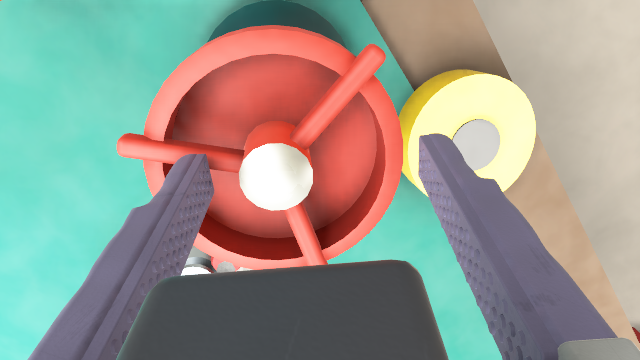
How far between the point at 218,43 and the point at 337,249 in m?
0.10

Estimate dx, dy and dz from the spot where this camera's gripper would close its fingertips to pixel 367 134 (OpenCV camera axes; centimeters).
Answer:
(2.3, -1.4, 2.4)

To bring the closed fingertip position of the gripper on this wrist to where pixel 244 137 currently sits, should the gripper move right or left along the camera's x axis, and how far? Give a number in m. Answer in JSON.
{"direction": "left", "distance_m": 0.030}

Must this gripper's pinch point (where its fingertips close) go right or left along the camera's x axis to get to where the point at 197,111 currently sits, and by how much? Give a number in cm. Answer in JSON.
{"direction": "left", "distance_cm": 4.8}

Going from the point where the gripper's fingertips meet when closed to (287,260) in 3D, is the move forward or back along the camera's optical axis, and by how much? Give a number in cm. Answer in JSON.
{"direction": "forward", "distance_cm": 2.6}

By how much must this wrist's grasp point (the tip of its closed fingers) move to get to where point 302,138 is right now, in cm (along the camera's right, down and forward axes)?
(-0.4, -1.0, -0.1)

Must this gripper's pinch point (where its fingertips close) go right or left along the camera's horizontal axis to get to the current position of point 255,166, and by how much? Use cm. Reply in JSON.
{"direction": "left", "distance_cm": 2.1}

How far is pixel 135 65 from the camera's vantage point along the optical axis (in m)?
0.32

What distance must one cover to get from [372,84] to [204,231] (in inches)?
3.66

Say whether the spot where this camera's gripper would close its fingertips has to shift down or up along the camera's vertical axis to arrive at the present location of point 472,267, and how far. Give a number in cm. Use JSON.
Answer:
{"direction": "down", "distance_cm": 2.8}

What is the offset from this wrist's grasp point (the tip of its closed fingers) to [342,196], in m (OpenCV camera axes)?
(0.013, 0.014, 0.035)

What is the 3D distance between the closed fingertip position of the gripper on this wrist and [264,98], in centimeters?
3.7

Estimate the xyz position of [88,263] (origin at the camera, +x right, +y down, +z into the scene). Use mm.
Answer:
(-200, 72, 381)

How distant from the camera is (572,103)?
1.14 meters

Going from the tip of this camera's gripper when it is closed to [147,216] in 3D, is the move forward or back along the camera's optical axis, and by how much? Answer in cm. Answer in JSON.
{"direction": "back", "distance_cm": 4.3}

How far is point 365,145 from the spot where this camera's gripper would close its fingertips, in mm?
35

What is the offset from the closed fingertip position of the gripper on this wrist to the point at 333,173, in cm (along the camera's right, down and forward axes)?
(0.8, 0.3, 3.0)

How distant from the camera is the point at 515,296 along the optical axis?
0.09m

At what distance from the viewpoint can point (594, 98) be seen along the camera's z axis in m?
1.14

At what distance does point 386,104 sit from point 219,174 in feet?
0.26
